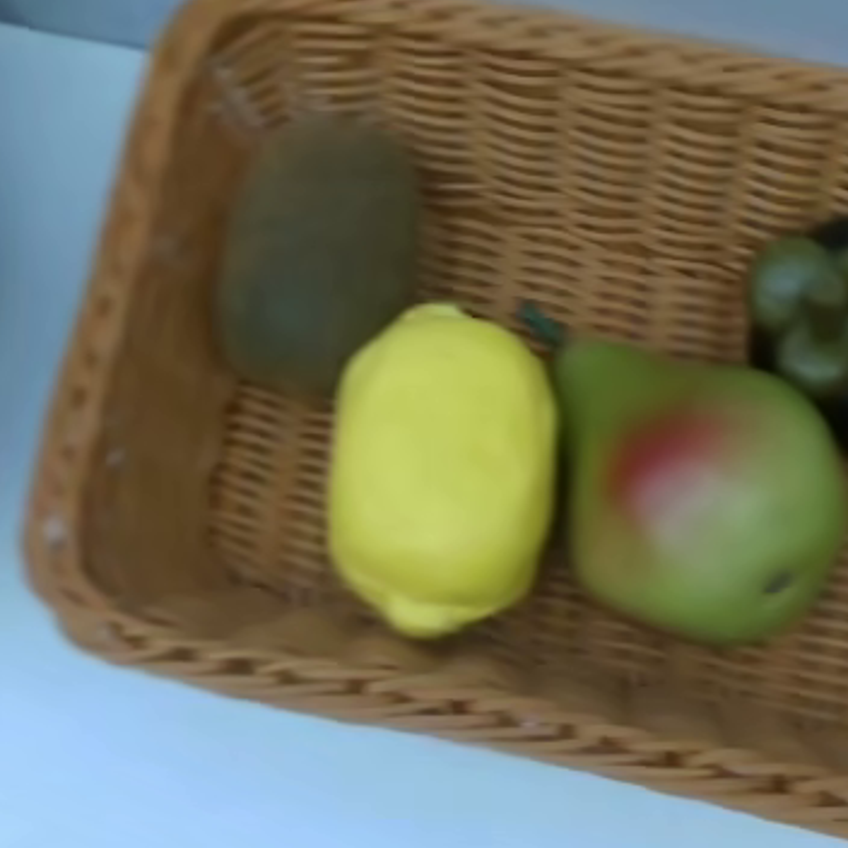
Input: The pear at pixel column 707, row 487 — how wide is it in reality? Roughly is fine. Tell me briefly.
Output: 7 cm wide.
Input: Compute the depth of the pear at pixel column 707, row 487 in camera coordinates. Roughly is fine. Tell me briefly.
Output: Close to 37 cm.
